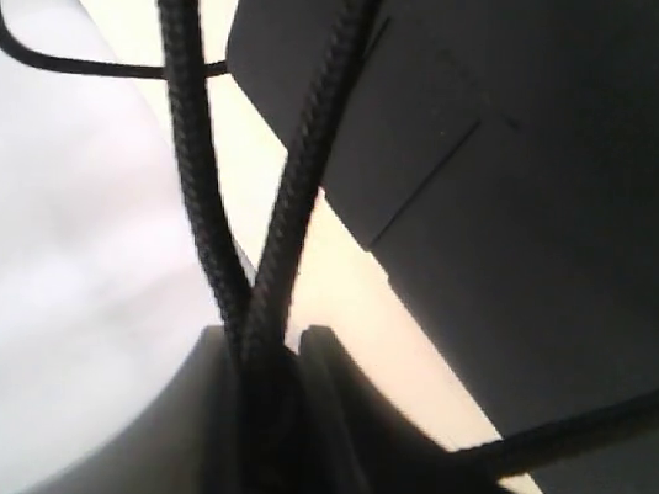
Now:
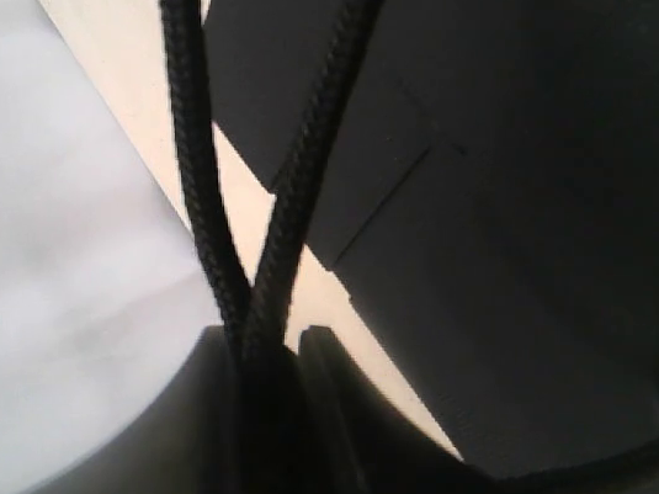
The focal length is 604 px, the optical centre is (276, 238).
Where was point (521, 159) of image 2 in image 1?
[577, 134]
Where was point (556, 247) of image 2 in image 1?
[609, 226]
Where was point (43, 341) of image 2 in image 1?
[71, 314]
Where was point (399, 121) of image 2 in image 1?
[446, 93]
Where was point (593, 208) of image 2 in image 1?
[652, 186]
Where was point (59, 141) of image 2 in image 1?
[88, 115]
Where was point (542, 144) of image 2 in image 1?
[601, 118]
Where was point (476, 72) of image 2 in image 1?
[532, 41]
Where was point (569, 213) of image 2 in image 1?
[626, 191]
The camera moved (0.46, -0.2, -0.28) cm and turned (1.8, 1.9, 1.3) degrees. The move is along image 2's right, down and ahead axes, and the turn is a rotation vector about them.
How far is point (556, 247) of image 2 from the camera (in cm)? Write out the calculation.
Match in image 1: (609, 226)
Lens distortion: small
With the camera's turn undone = (609, 226) rotated by (-1.8, -1.9, -1.3) degrees = (583, 238)
Disparity in x = 583 - 556 = 27 px
Pixels from centre = 583 - 276 = 307 px
Depth = (focal length * move right - pixels from centre * move ahead) / disparity = (604 * 0.46 - 307 * (-0.28)) / 27 = (277.84 - (-85.96)) / 27 = 363.8 / 27 = 13.5 cm
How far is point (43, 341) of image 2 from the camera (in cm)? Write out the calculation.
Match in image 1: (71, 314)
Lens distortion: small
With the camera's turn undone = (71, 314) rotated by (-1.8, -1.9, -1.3) degrees = (49, 339)
Disparity in x = 49 - 43 = 6 px, too small to triangulate
Depth by eye ≈ 41.6 cm
